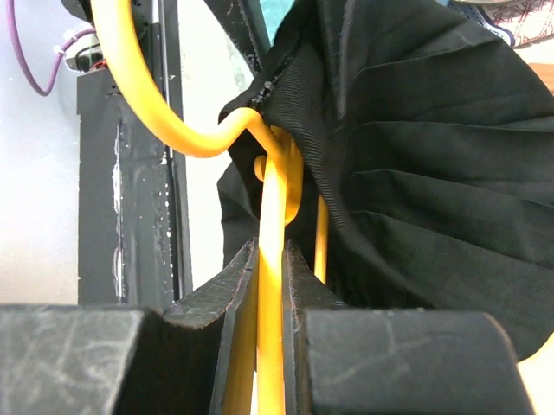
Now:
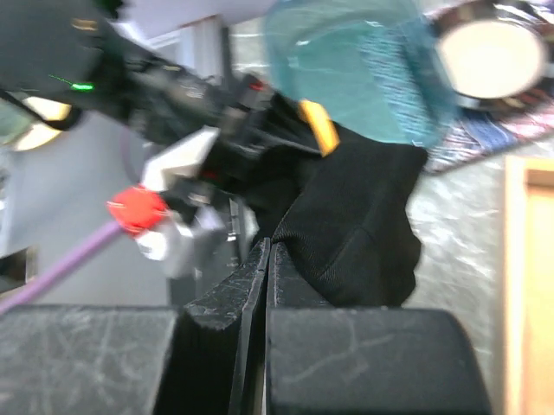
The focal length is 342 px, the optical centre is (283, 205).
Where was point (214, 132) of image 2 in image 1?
out of view
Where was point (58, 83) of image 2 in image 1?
out of view
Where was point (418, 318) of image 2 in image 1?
on the gripper
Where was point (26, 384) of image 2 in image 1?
on the gripper
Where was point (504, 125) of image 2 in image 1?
[500, 25]
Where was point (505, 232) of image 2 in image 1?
hidden
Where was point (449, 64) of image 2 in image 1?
out of view
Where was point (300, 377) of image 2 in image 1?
on the gripper
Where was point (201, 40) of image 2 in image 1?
out of view
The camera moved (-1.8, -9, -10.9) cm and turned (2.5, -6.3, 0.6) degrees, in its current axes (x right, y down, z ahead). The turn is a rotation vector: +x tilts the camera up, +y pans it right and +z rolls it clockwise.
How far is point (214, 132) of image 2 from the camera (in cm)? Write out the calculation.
In image 1: out of view, so can't triangulate
Depth: about 20.5 cm
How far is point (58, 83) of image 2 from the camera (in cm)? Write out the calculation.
In image 1: out of view, so can't triangulate
Depth: about 15.2 cm
